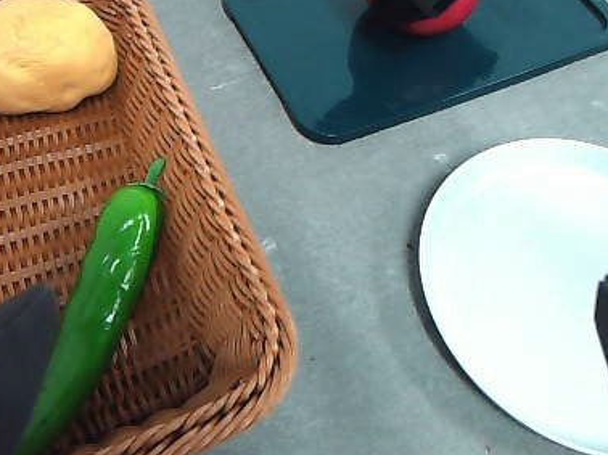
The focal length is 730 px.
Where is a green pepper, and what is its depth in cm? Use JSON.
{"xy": [118, 259], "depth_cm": 34.6}
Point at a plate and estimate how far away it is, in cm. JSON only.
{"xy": [533, 219], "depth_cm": 43.0}
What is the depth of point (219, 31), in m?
0.514
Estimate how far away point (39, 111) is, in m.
0.435
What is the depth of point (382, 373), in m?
0.368
